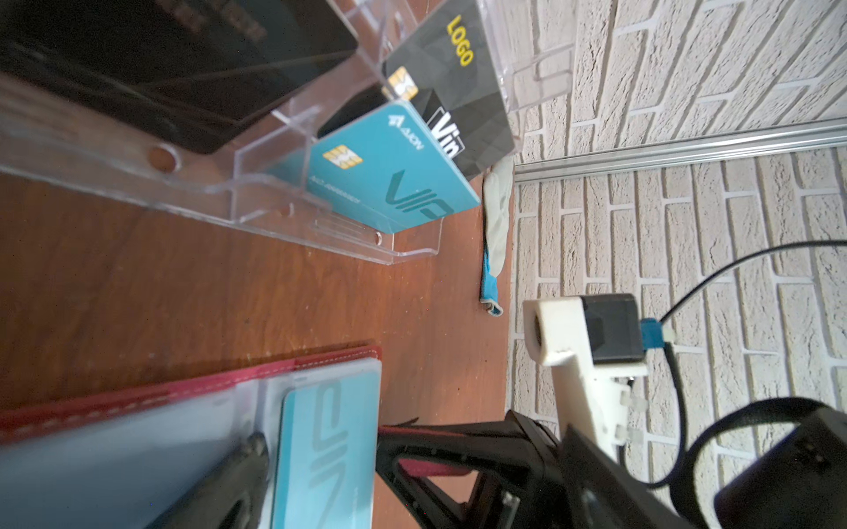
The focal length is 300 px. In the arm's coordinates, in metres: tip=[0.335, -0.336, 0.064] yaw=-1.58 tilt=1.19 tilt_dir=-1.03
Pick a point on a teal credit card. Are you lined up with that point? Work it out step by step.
Teal credit card: pixel (327, 430)
Going straight down, the gripper lands at: (313, 422)
Offset right in the picture ≈ 0.007 m
Offset up in the picture ≈ -0.006 m
Picture right, in the arm's axes = (cos(yaw), sin(yaw)) = (cos(-1.58), sin(-1.58)) = (-0.009, -1.000)
Picture up, in the arm's axes = (-sin(yaw), cos(yaw)) = (1.000, -0.009)
Move = offset right × picture right + offset up × picture up = 0.007 × (-0.009, -1.000) + (-0.006) × (1.000, -0.009) = (-0.006, -0.007) m
Target = tip + move = (0.335, -0.336) + (-0.006, -0.007) = (0.329, -0.343) m
Distance to move = √((-0.006)² + (-0.007)²) = 0.009 m
Lined up (within 0.02 m)? 0.009 < 0.02, so yes
